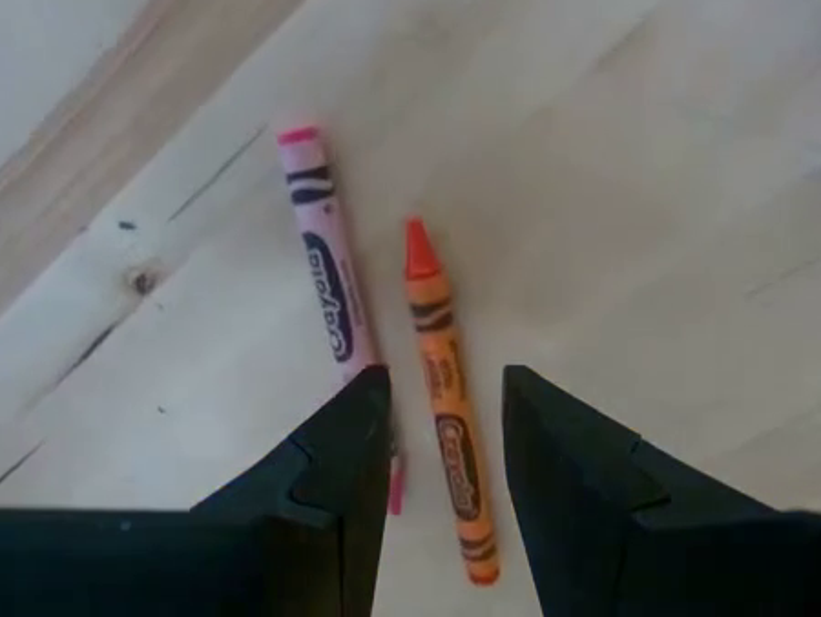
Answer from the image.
Query: If the orange crayon seen at x=427, y=287 tows the pink crayon seen at x=303, y=150 behind it, which way is the pair heading in the image, right or left?
Result: right
Query: If the robot pushed the orange crayon seen at x=427, y=287 sideways toward the pink crayon seen at x=303, y=150, would it push to the left or right, as seen by the camera?
Result: left
